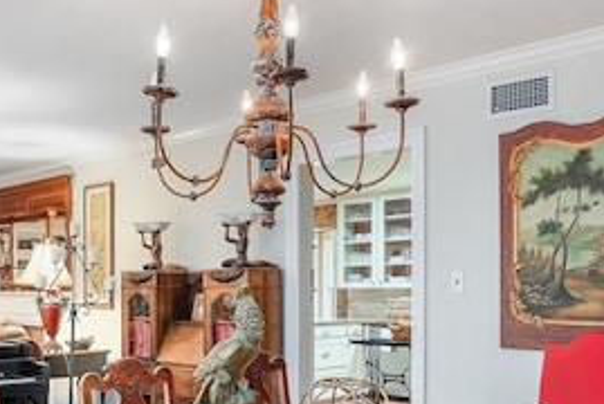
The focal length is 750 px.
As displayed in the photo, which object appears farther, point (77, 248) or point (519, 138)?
point (77, 248)

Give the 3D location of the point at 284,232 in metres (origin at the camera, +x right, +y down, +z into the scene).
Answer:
(-0.13, 0.20, 4.89)

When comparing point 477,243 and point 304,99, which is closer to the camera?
point 477,243

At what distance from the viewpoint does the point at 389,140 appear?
4.43 metres

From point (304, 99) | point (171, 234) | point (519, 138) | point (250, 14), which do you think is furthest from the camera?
point (171, 234)

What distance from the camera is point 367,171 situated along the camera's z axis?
667cm

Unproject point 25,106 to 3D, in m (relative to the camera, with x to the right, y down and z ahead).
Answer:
(-1.75, -0.60, 4.67)

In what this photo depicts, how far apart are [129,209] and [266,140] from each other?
4242 millimetres

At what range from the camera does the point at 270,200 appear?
206 centimetres

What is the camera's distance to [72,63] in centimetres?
385

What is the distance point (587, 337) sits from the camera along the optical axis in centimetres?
310

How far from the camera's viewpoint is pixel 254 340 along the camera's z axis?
5.55 ft

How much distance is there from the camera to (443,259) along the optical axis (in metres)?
4.10

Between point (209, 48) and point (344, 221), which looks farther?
point (344, 221)

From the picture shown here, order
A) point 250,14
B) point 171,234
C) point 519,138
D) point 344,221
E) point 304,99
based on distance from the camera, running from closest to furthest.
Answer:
point 250,14 < point 519,138 < point 304,99 < point 171,234 < point 344,221

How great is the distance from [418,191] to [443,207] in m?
0.16

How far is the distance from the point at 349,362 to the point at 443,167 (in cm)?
416

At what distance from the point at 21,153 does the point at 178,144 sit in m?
1.53

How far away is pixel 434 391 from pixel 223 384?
2.56 meters

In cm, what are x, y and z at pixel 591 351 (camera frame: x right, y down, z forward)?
(111, 59, 303)

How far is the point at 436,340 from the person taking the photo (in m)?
4.08

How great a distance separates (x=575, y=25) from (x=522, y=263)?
1.10 metres

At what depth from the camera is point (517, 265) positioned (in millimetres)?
3814
